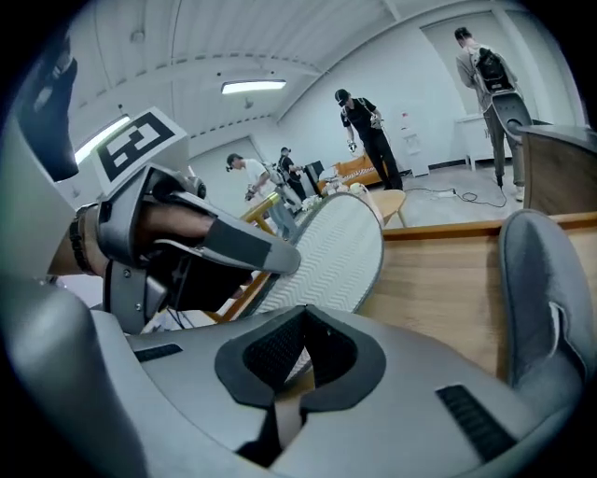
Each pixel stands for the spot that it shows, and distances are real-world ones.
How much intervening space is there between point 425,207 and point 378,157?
3.139 feet

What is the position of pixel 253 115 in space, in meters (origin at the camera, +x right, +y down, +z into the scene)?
(-1.299, -3.025, 2.708)

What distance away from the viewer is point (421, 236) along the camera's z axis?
0.160m

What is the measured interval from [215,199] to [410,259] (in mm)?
3544

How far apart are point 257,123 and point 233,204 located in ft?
7.454

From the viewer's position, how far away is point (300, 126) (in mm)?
3054

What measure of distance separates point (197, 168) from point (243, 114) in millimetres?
1628

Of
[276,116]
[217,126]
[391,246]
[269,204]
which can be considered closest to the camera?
[391,246]

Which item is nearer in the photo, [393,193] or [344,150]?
[393,193]

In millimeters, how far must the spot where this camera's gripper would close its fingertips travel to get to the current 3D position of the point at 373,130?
2126

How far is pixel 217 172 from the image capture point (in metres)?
2.763

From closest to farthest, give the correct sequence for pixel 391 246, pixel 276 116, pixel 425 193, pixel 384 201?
pixel 391 246 → pixel 384 201 → pixel 425 193 → pixel 276 116

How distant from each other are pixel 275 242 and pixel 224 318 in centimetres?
27.3

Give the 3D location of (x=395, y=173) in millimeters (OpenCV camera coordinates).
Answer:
(1230, -887, 1641)

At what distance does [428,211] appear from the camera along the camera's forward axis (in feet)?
3.790

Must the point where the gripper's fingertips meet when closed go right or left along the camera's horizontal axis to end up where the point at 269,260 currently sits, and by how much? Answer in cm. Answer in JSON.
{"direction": "left", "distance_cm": 1.9}

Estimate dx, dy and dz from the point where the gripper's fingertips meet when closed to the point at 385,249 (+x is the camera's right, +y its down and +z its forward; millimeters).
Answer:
(123, -36, 83)

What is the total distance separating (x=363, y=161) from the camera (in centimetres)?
257.3

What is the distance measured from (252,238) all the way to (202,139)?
3785mm

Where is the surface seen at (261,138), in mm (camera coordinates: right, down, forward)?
(-1150, -2580, 3134)

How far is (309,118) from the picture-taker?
2.780 metres

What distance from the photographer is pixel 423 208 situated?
1242mm

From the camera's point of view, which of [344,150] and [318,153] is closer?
[344,150]

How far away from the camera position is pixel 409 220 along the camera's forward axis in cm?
122.3

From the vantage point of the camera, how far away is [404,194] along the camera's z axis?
0.758 metres

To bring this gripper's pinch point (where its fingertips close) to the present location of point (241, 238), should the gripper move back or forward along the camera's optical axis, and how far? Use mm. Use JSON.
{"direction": "back", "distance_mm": 22}

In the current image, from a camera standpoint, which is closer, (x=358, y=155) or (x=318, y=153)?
(x=358, y=155)
